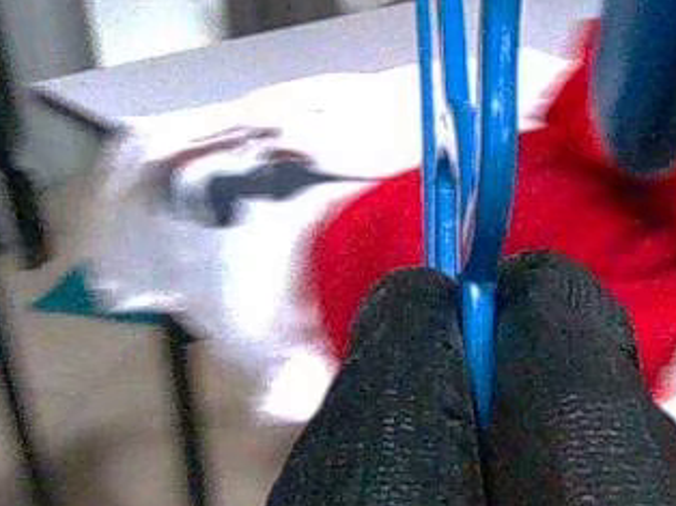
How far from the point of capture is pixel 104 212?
542mm

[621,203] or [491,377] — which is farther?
[621,203]

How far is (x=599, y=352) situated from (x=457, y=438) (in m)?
0.02

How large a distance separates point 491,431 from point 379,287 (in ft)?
0.07

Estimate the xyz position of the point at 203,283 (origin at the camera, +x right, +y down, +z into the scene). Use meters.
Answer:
(-0.064, 0.014, 0.424)

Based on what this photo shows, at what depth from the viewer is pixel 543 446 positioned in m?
0.07

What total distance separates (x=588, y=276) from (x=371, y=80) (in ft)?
1.73

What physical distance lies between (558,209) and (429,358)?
28.4cm

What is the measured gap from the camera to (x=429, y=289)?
85 mm

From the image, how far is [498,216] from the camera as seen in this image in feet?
0.28

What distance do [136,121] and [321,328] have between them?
9.17 inches

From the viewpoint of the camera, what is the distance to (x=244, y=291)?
1.338ft

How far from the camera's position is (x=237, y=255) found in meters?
0.41

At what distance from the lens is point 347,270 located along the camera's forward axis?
1.235 ft

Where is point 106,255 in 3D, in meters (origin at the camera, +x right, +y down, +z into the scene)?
(-0.143, 0.001, 0.552)

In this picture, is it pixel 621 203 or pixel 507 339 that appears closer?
pixel 507 339

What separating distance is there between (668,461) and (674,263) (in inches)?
10.29

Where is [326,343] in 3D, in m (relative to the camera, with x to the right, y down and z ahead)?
(-0.005, 0.039, 0.388)

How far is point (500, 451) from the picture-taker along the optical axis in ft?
0.23

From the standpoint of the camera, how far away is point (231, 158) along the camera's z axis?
0.48 m
